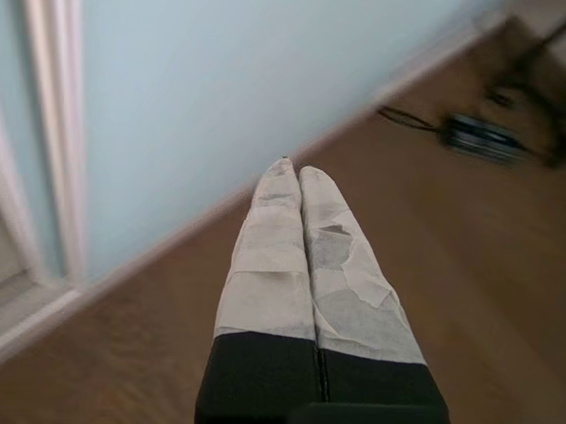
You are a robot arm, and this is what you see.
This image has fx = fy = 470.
Input: At what distance from the camera does the spot at (140, 402) appear?
Output: around 0.848 m
Input: Does the spot at (553, 148) or the spot at (47, 197) sit farther from the camera?
Output: the spot at (553, 148)
Input: What's the distance from my viewpoint to the spot at (158, 262)?
Output: around 0.965 m
Input: Need depth of the spot at (523, 285) from the camera.
Output: around 1.314 m
Input: Who is nearer to the camera, the spot at (462, 410) or the spot at (474, 108)?
Output: the spot at (462, 410)
